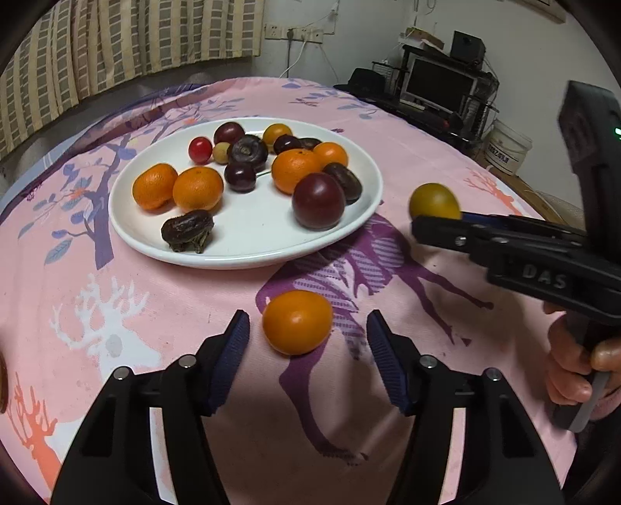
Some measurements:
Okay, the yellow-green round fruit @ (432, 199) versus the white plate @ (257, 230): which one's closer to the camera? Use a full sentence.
Of the yellow-green round fruit @ (432, 199) and the white plate @ (257, 230), the shallower in depth is the yellow-green round fruit.
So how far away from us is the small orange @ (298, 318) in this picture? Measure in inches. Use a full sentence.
The estimated depth of the small orange @ (298, 318) from the camera is 4.4 inches.
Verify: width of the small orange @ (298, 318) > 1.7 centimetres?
Yes
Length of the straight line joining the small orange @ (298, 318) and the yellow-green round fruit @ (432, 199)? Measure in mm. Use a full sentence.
The vector from the small orange @ (298, 318) to the yellow-green round fruit @ (432, 199) has a length of 109 millimetres.
